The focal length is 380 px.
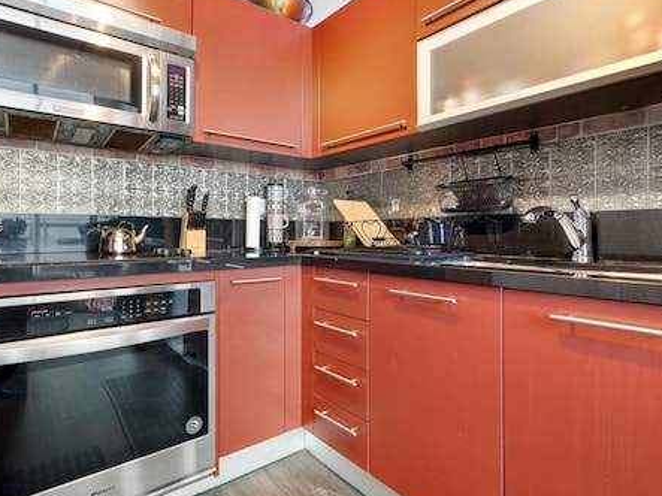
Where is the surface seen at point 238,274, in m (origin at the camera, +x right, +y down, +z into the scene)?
(-0.38, 0.10, 1.46)

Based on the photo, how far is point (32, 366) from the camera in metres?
1.02

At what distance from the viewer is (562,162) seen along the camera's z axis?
1.51m

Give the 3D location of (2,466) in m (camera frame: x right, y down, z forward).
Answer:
(-0.93, 0.62, 1.00)

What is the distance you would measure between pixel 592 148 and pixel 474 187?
42cm

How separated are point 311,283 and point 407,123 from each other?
0.79 meters

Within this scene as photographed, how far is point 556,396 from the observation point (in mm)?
988

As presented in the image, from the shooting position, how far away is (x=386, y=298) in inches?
53.2

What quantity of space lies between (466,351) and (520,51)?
99 cm

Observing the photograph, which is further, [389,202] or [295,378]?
[389,202]

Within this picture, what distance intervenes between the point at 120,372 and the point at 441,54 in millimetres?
1640

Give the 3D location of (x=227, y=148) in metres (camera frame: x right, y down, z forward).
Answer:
(-0.52, -0.49, 1.78)

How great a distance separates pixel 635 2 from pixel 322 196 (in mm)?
1638

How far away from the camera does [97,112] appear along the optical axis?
4.21 ft

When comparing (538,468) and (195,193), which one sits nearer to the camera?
(538,468)

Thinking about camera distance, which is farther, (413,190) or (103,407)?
(413,190)

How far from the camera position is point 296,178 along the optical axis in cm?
236

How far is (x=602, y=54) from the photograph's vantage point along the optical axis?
1149 millimetres

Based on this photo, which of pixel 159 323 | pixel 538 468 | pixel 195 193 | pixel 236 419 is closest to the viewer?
pixel 538 468

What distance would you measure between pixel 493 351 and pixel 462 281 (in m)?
0.20

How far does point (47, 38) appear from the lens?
118 centimetres

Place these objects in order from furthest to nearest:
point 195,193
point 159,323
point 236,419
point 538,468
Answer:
point 195,193 → point 236,419 → point 159,323 → point 538,468

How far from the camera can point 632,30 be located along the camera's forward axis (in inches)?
43.4
